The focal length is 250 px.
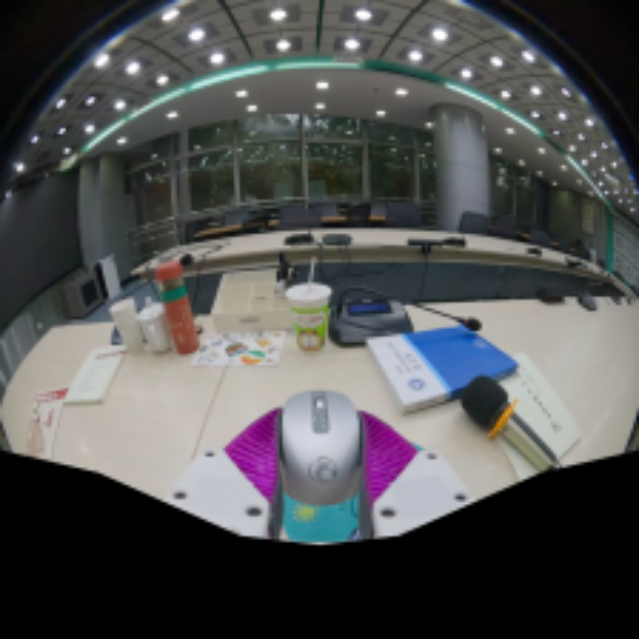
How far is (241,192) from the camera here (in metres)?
4.526

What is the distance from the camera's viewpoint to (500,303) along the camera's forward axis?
750 millimetres

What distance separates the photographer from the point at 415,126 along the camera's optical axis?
3979 mm

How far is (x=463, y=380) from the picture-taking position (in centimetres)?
39.1

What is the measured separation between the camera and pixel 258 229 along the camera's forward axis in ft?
8.810

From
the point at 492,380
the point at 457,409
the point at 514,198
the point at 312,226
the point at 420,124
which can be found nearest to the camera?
the point at 492,380

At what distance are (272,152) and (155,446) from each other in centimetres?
539.6

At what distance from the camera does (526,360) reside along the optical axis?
42.2 cm

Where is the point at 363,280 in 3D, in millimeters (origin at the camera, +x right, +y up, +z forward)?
(523, 451, 2935)

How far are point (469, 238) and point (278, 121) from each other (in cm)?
439.9

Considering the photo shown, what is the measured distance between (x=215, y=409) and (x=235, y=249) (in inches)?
60.38

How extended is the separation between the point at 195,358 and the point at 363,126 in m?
5.744

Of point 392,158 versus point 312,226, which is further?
point 392,158

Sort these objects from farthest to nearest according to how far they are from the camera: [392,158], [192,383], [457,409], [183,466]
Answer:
[392,158] > [192,383] > [457,409] > [183,466]

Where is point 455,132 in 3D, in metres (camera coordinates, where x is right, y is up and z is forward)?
(2.167, 2.985, 2.652)

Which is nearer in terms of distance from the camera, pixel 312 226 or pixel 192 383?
pixel 192 383

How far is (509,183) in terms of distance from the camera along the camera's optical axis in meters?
4.761

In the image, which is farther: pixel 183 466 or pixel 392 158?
pixel 392 158

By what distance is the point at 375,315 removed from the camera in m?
0.601

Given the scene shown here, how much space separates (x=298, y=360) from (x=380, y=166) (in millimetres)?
5585

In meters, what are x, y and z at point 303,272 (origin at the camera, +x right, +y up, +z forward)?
(-0.136, 0.391, 2.085)

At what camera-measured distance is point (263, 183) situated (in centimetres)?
453.4

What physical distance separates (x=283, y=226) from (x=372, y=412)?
2653mm
